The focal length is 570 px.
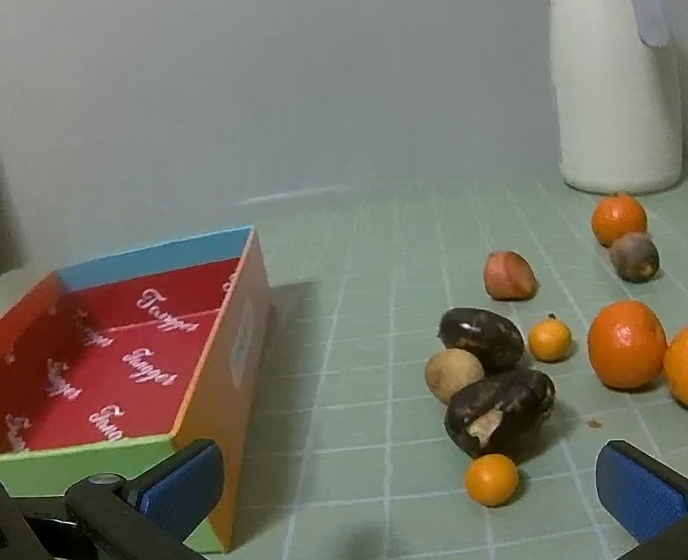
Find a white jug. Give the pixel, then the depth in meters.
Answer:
[617,80], 0.437 meters

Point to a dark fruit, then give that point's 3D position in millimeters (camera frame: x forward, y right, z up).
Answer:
(501,411), at (200, 58, -49)

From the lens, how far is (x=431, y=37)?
0.574 m

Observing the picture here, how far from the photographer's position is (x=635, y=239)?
321 millimetres

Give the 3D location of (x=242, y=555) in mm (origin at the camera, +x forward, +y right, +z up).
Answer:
(194, -41, -103)

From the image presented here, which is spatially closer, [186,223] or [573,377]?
[573,377]

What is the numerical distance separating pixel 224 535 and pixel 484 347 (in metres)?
0.141

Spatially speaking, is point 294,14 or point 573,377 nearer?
point 573,377

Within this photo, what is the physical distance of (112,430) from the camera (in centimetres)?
28.6

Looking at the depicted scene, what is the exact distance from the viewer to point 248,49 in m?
0.604

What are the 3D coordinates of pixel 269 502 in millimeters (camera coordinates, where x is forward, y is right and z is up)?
(220, -32, -91)

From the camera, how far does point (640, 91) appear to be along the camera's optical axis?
43.5cm

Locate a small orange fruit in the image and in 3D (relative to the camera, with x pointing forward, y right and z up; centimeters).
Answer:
(493, 479), at (18.8, 5.2, -7.1)

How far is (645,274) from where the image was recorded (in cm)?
31.9

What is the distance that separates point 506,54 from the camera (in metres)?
0.569

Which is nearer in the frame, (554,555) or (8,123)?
(554,555)

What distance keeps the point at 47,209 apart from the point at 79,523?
2.424 feet

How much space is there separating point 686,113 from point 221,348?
1.931 feet

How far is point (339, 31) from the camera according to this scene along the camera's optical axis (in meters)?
0.585

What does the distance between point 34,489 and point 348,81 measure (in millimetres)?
531
